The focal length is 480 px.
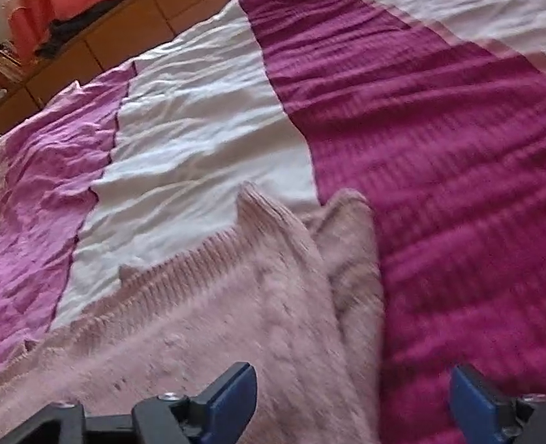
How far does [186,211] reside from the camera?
45.1cm

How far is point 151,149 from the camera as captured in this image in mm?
682

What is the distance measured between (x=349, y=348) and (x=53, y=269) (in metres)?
0.461

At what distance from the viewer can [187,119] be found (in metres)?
0.687

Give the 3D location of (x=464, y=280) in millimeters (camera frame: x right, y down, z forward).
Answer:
(86, 26, 208)

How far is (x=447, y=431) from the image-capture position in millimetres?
155

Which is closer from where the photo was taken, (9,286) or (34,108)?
(9,286)

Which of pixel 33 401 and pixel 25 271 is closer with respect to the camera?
pixel 33 401

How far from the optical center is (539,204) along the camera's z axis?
21.3 centimetres

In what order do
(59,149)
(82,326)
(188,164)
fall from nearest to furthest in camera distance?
(82,326), (188,164), (59,149)

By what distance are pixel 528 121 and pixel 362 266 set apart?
0.145m

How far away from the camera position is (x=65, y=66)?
2.214 meters

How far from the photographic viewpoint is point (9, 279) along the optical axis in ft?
2.054

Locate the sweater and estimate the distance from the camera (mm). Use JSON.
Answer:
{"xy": [221, 308], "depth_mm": 271}

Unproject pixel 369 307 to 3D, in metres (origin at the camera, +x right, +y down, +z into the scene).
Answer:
(0.043, 0.038, 0.215)

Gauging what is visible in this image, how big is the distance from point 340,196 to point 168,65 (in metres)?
0.765

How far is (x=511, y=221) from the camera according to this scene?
0.217 metres

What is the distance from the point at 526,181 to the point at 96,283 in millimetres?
384
